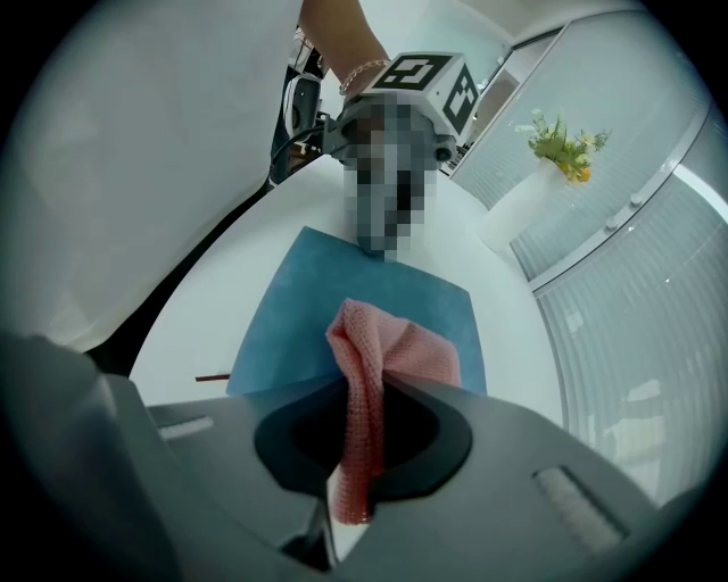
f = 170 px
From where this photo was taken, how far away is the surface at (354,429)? 86 millimeters
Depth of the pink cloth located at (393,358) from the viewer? 108 millimeters
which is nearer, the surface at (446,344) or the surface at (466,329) the surface at (446,344)
